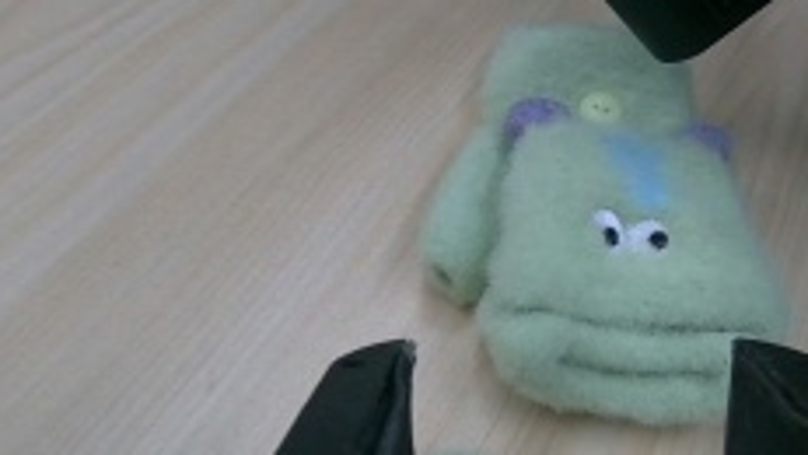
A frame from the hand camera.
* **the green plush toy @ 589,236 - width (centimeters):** 9
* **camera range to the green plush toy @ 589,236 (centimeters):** 17
